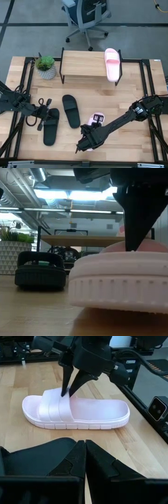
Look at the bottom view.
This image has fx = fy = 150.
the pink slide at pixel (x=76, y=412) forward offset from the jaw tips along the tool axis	9.1 inches.
